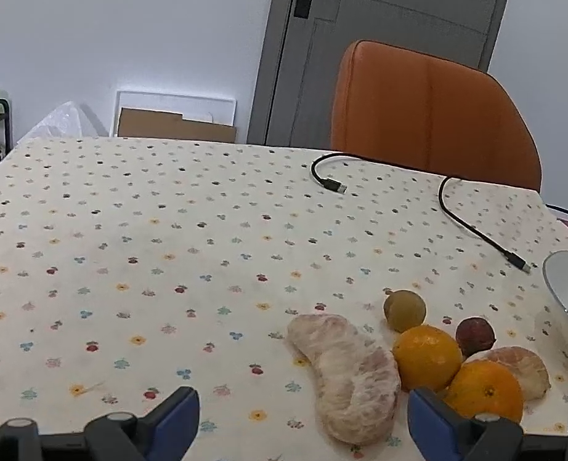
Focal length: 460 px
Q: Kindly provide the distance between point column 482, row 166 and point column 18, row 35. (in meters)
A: Roughly 1.649 meters in a straight line.
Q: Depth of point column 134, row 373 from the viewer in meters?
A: It's 0.208 meters away.
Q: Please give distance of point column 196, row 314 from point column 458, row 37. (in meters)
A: roughly 1.709 meters
